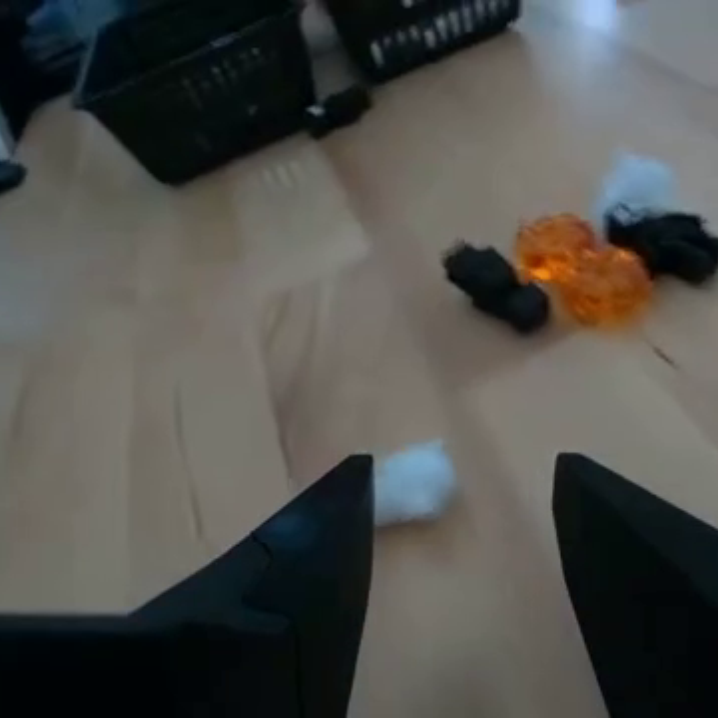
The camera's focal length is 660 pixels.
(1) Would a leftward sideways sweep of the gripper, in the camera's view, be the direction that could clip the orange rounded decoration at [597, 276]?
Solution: No
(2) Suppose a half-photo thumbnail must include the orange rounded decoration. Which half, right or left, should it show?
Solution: Right
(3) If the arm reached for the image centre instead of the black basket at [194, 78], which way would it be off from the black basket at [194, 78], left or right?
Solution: Right
